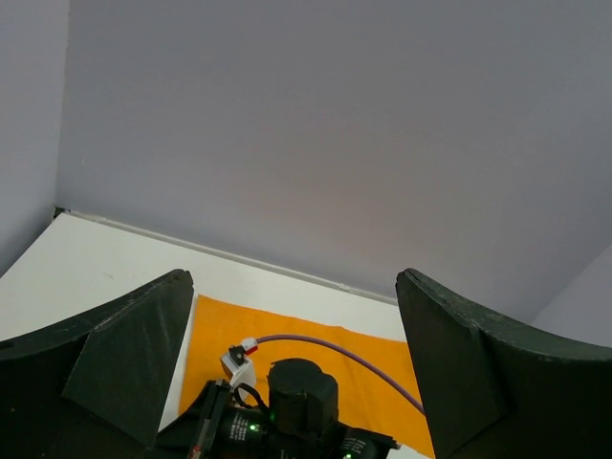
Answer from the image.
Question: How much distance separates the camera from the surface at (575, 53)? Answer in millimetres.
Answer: approximately 630 millimetres

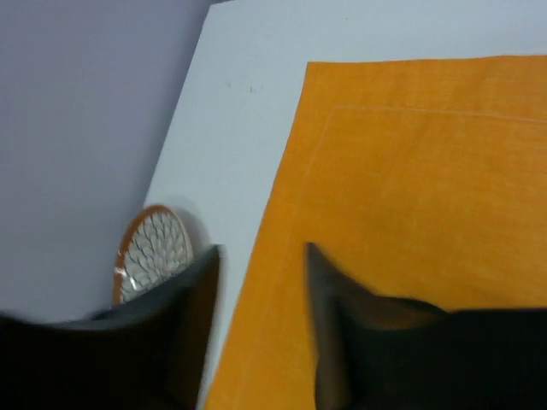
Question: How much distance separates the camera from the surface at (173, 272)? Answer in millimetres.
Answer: approximately 460 millimetres

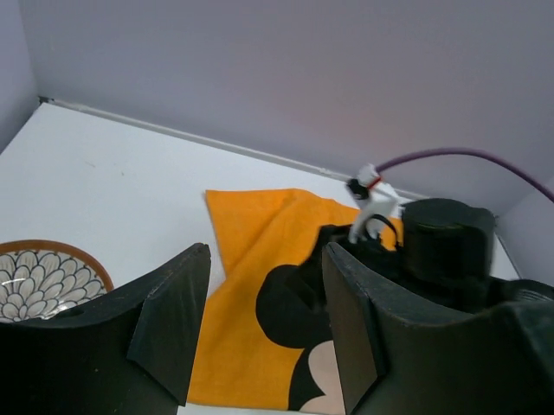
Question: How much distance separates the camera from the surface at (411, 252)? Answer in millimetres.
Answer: approximately 285 millimetres

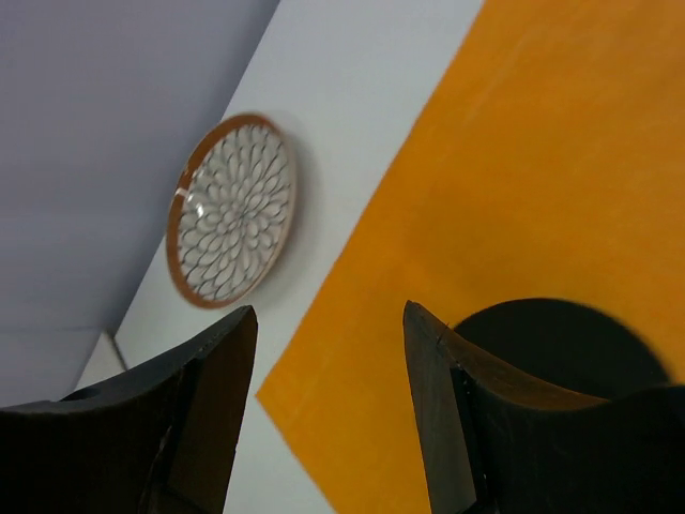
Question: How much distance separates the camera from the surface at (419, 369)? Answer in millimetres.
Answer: approximately 124 millimetres

